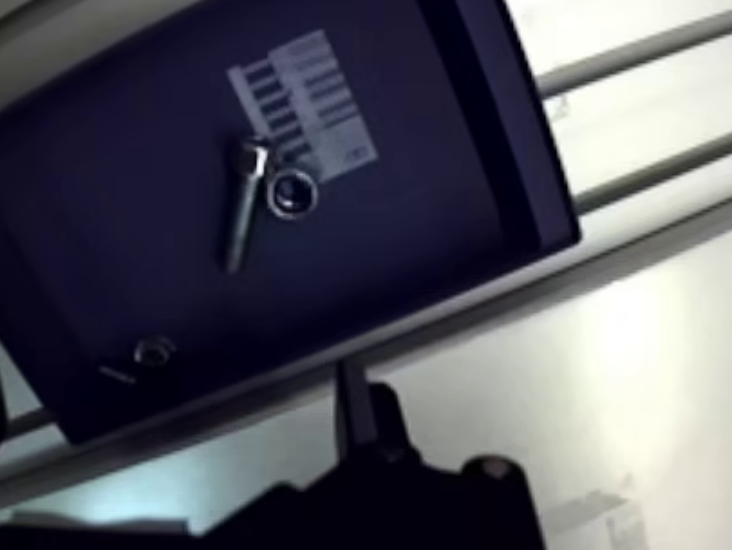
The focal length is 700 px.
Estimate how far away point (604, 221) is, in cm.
26.0
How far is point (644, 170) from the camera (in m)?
0.26
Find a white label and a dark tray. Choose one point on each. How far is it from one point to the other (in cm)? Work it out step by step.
White label: at (290, 87), depth ≈ 23.1 cm
Dark tray: at (75, 198), depth ≈ 24.6 cm
Difference in the image plane ≈ 8.7 cm
Depth difference = 24.6 - 23.1 = 1.5 cm
Distance = √(difference in the image plane² + depth difference²) = √(8.7² + 1.5²) = 8.8 cm
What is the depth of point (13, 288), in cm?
24.9
